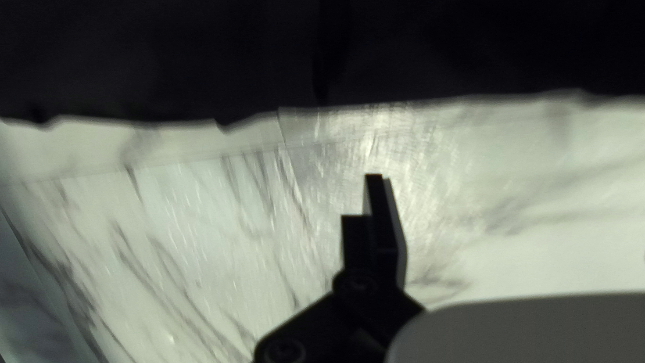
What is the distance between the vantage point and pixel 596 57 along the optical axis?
160 millimetres

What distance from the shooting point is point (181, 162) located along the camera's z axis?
304 mm

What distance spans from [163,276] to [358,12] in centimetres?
25.3

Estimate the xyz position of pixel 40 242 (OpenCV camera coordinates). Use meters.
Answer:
(-0.245, 0.053, 0.411)

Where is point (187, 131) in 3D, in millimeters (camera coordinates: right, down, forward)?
(-83, -30, 292)

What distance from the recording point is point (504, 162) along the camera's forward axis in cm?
21.9

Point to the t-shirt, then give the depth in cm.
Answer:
(163, 37), 22.5 cm

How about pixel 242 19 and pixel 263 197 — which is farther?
pixel 263 197

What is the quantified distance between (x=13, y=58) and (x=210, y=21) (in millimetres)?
124

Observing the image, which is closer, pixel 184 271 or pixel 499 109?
pixel 499 109

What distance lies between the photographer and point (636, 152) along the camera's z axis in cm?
19.5

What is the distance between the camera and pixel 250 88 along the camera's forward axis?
0.705ft

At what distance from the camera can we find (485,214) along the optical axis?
0.233 meters

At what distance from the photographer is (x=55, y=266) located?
16.43 inches

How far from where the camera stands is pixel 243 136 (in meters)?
0.276

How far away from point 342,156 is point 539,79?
0.105m

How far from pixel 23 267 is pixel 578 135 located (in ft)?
1.528

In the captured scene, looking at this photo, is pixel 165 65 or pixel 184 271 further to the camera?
pixel 184 271
